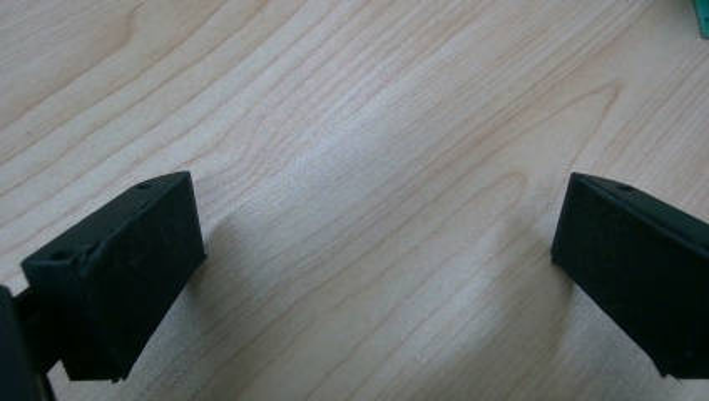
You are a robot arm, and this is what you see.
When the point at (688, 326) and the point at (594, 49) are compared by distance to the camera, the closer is the point at (688, 326).
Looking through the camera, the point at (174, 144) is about 11 cm away.
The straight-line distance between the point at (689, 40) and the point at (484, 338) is 13 cm.
